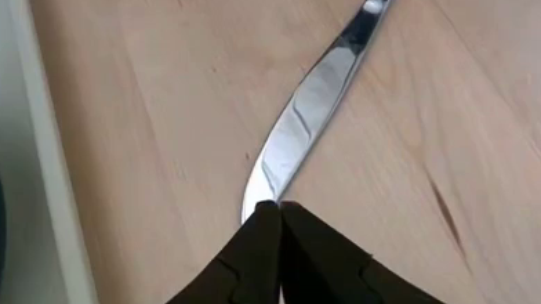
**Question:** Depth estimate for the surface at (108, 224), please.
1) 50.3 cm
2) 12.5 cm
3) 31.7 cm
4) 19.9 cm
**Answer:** 4) 19.9 cm

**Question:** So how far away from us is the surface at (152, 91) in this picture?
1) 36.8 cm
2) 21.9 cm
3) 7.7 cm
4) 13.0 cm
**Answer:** 2) 21.9 cm

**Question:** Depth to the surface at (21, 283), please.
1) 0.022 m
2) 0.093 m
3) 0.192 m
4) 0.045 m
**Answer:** 3) 0.192 m

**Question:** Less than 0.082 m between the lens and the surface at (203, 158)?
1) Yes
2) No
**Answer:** 2) No

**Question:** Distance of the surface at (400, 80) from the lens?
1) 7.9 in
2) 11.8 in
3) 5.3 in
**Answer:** 1) 7.9 in

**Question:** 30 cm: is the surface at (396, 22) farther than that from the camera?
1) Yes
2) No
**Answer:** 2) No

